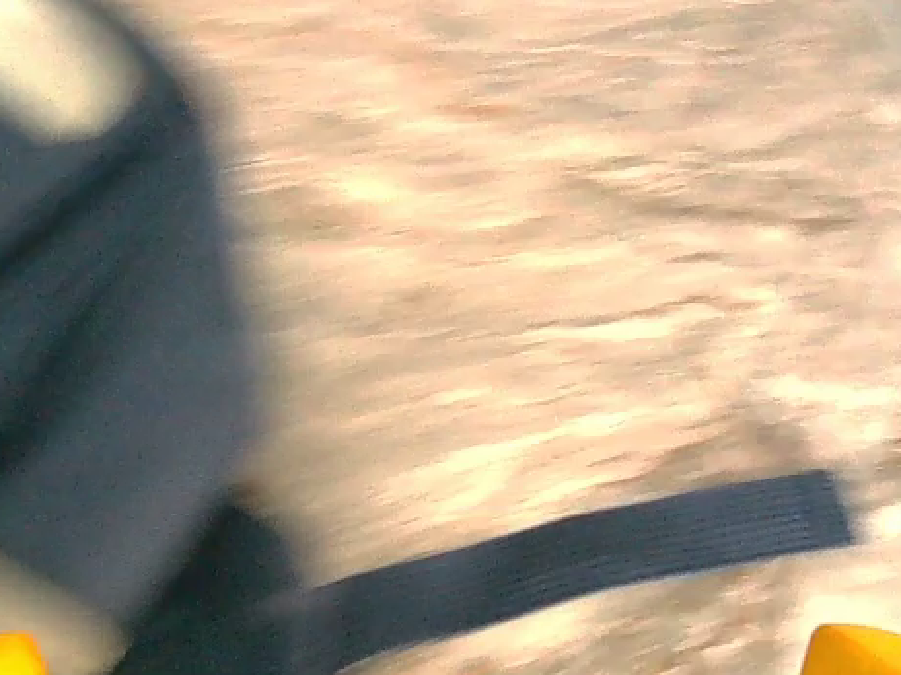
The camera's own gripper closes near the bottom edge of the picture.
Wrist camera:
lateral gap from the jaws to the dark strap seen at (571,567) (mm) = right 41
the dark strap seen at (571,567) camera range (mm) = 212
